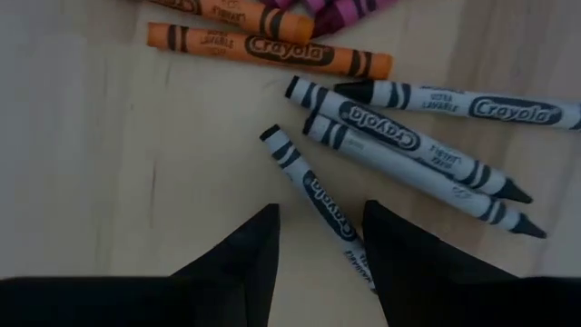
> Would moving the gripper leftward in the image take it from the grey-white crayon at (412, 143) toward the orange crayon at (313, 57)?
yes
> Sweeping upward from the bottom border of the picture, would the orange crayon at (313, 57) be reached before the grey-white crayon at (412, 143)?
no
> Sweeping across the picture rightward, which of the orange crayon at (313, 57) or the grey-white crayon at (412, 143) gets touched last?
the grey-white crayon
